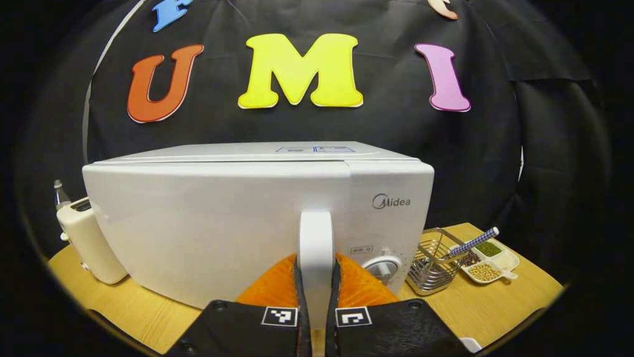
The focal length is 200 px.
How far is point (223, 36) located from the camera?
41.8cm

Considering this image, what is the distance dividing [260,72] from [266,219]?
0.506m

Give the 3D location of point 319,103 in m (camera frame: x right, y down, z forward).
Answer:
(0.006, -0.229, 0.502)

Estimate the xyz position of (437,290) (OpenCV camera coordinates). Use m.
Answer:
(0.188, 0.205, 0.228)

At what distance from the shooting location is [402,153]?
1.680ft

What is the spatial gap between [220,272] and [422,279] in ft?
0.901

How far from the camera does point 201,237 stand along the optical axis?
0.477 ft

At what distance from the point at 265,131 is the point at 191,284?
1.449ft

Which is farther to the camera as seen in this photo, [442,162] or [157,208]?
[442,162]

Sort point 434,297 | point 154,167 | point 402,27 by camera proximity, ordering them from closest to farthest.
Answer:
point 154,167
point 434,297
point 402,27

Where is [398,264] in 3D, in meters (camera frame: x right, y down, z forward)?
(0.076, 0.093, 0.162)

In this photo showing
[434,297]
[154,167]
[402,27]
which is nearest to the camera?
[154,167]

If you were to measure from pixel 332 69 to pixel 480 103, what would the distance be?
0.522m

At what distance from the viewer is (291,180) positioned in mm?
135

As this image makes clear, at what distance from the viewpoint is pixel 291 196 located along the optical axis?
0.451 ft

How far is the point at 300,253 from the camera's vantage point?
0.373 feet

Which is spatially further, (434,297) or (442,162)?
(442,162)

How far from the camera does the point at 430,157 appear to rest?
511 millimetres

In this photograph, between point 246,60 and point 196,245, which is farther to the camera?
point 246,60

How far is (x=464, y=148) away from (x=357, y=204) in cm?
57.4

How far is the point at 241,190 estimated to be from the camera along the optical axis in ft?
0.443

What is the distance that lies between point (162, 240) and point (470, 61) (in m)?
0.946

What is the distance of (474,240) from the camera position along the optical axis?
200 mm
